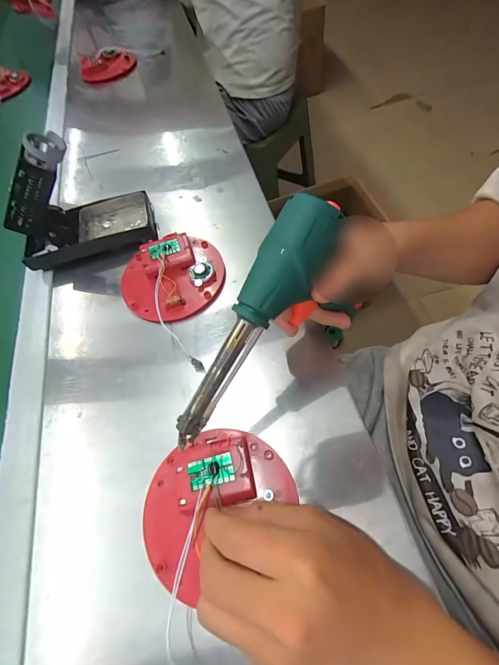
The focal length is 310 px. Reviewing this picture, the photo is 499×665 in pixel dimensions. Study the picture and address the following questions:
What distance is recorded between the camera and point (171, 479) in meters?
0.264

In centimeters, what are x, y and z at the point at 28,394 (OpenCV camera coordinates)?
(-23.5, 6.6, 33.2)

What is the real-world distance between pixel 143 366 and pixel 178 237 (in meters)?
0.161

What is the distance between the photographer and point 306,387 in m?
0.416

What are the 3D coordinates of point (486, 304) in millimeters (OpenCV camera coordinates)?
(287, -34, 380)

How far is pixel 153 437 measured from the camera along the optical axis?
29.1cm

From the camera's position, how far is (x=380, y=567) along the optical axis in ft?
0.614

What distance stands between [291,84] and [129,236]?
2.602 ft

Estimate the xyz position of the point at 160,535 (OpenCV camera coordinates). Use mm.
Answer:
(-70, 159, 246)

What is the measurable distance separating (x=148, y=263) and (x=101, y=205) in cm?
14.8

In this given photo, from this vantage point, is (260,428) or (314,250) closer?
(314,250)

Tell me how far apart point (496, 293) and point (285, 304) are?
29.2 cm

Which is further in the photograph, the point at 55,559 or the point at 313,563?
the point at 55,559

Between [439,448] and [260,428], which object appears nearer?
[439,448]

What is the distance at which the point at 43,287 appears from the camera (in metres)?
0.413

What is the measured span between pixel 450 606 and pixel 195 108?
3.610 ft

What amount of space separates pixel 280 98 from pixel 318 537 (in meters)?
1.065

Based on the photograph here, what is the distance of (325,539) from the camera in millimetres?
179

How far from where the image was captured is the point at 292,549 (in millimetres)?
167

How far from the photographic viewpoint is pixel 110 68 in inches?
28.27

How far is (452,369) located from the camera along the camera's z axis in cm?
35.7

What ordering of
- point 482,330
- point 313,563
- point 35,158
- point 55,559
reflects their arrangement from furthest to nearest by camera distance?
point 482,330 → point 35,158 → point 55,559 → point 313,563

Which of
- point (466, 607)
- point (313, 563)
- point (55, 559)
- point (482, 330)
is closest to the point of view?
point (313, 563)
